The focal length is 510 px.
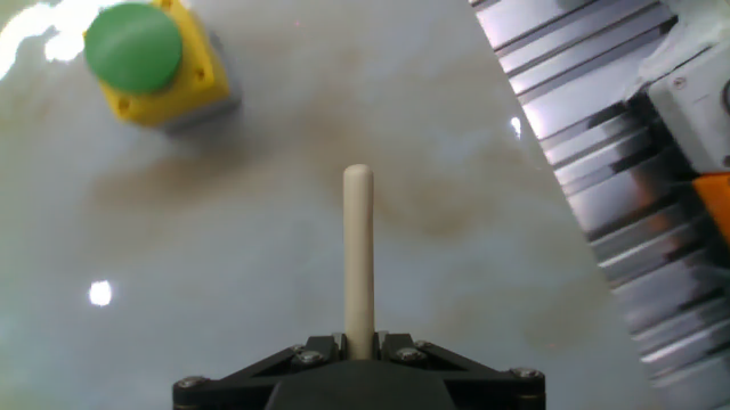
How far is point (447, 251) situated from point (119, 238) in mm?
260

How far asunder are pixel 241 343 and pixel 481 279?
0.640ft

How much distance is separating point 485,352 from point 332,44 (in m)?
0.269

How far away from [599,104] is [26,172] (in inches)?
17.95

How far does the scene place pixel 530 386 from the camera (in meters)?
0.119

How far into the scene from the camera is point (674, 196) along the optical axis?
0.403m

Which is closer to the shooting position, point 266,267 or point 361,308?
point 361,308

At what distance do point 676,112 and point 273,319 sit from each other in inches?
13.02

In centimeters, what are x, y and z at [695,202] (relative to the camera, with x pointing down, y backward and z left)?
(0.1, -39.2, -24.8)

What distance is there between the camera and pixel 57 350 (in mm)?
410

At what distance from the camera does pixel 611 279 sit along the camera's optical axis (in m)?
0.403

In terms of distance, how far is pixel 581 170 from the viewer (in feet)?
1.328

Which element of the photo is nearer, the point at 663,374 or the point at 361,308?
the point at 361,308

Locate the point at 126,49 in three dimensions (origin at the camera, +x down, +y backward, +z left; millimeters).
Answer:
(-94, -322, 150)

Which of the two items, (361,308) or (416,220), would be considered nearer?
(361,308)

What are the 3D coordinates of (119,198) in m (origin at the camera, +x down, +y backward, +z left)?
(-0.001, -0.410, 0.198)

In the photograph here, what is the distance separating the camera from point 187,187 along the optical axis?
0.409 metres

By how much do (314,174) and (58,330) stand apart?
237mm

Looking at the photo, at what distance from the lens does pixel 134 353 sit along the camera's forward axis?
0.408 meters

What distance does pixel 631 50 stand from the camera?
15.95 inches

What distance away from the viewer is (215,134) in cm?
40.9
